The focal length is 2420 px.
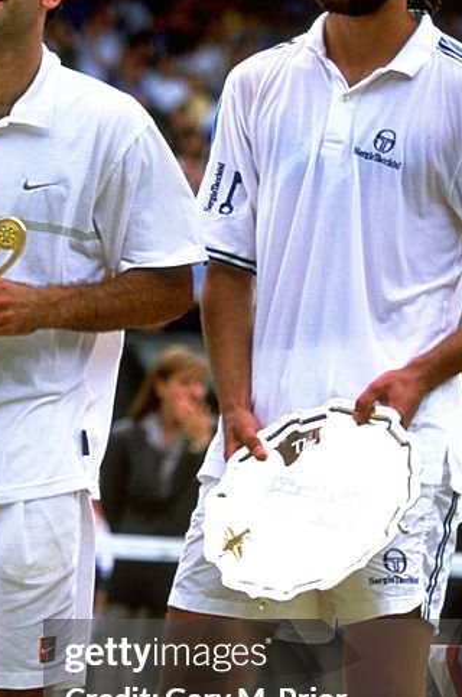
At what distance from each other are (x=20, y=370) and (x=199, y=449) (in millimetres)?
6328

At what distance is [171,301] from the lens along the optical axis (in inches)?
199

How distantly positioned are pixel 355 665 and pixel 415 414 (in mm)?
509

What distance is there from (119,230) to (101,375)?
1.05ft

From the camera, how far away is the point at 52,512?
16.1 feet

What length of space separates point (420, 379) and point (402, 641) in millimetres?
513

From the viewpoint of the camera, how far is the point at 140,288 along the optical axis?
5.01m

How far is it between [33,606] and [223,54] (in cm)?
2180

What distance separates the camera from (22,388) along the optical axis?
4.94 m

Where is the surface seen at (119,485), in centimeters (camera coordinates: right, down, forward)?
(-53, 65, 1144)

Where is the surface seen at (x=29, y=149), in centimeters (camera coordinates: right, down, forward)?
(-42, -41, 500)

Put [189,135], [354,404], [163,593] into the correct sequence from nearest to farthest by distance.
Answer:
[354,404] → [163,593] → [189,135]

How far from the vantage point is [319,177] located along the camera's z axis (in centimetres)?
491

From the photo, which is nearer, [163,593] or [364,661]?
[364,661]

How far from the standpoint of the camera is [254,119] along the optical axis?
200 inches

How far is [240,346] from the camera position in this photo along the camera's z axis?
16.4ft

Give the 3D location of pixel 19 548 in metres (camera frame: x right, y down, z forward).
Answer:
(-0.42, 0.40, 4.83)

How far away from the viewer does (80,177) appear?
499cm

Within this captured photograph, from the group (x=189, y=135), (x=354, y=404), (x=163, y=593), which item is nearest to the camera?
(x=354, y=404)

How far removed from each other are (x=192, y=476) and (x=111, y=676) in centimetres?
652

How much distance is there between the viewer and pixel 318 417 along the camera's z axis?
4.74m

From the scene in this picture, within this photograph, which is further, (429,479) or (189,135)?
(189,135)

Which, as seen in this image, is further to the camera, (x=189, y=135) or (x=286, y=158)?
(x=189, y=135)
